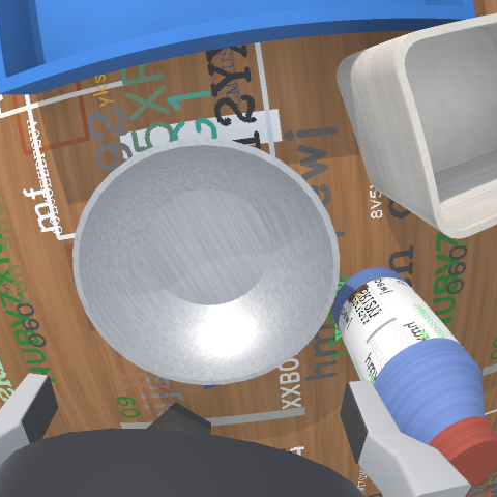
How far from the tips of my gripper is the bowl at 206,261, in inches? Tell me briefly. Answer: 4.2 inches away.
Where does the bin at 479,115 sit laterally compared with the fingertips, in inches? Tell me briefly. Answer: 6.0 inches right to line up with the bin at 479,115.
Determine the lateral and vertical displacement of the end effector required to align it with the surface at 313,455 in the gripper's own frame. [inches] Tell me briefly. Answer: Approximately 3.0 inches right and 6.3 inches down.
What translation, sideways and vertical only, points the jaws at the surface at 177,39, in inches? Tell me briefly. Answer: 0.4 inches left and 4.6 inches up, then it's aligned.
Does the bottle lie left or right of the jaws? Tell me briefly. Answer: Looks like right.
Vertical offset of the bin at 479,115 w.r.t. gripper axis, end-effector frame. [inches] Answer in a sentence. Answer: It's 3.7 inches up.
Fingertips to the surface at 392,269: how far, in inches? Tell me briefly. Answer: About 6.1 inches from the surface at 392,269.
